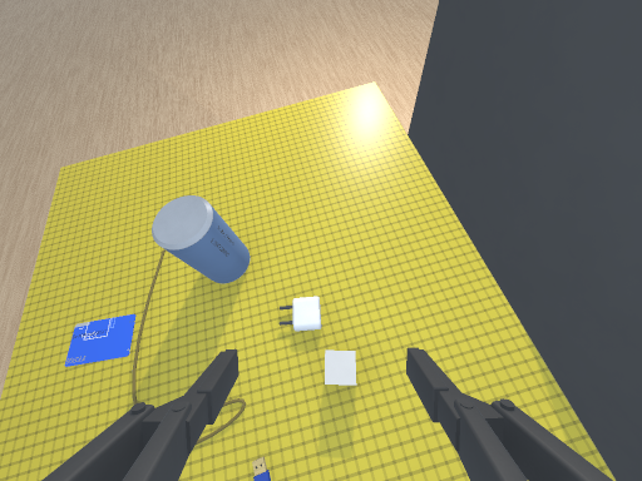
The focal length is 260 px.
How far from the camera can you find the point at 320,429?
0.284 metres

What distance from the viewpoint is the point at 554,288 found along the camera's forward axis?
38.1 cm

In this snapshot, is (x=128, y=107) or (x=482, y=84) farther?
(x=128, y=107)

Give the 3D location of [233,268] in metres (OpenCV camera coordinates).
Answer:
(-0.113, 0.037, 0.343)

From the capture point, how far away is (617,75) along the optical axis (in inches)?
9.70

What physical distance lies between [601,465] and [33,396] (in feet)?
2.055

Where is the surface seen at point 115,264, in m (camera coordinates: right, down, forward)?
(-0.311, 0.037, 0.402)

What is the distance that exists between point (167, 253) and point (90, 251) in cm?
13.2

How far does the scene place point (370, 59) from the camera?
1.769m

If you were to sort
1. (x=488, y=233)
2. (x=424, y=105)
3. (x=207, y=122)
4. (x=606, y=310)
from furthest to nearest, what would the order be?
(x=207, y=122)
(x=424, y=105)
(x=488, y=233)
(x=606, y=310)

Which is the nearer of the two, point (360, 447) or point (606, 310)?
point (360, 447)

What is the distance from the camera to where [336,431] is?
281 millimetres

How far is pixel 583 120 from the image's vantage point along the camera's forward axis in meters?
0.284

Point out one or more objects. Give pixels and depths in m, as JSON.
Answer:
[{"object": "charger", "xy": [305, 313], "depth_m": 0.325}, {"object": "can", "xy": [201, 238], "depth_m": 0.268}, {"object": "block", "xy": [340, 367], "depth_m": 0.279}, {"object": "card", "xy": [100, 340], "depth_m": 0.352}]

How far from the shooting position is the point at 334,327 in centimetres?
32.9

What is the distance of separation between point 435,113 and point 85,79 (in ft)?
8.872

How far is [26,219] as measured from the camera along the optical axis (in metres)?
1.451

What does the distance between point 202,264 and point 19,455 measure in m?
0.302
